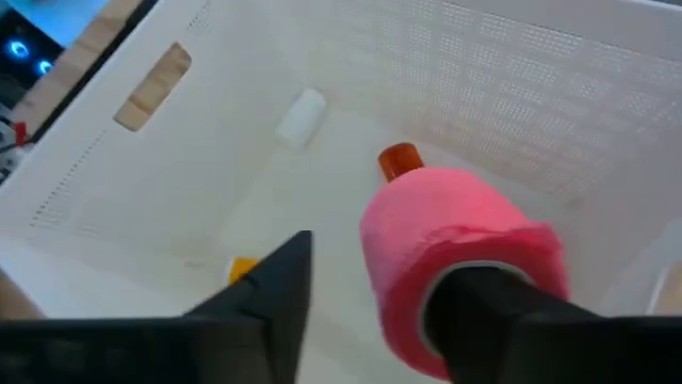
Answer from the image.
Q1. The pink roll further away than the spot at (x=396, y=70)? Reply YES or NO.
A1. NO

